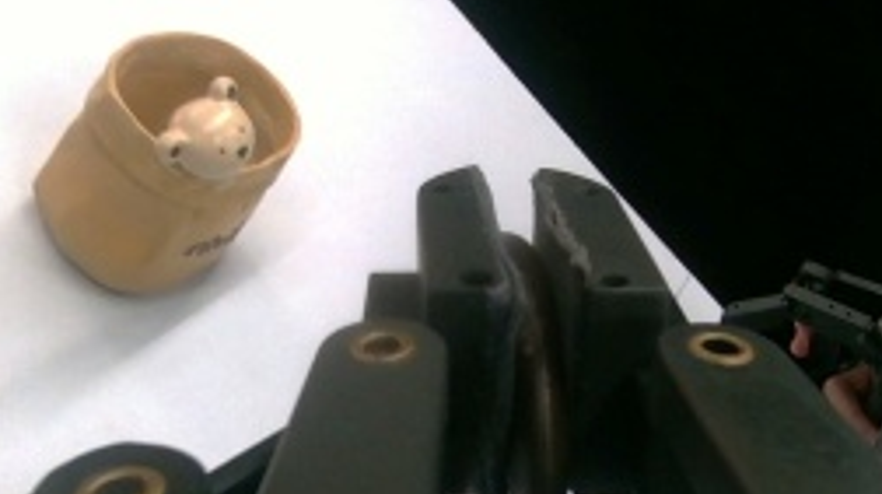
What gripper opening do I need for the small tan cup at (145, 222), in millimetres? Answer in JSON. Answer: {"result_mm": 68}
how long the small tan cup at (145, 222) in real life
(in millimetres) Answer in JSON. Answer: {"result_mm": 105}
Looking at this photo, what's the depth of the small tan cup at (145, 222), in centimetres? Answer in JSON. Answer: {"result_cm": 27.7}
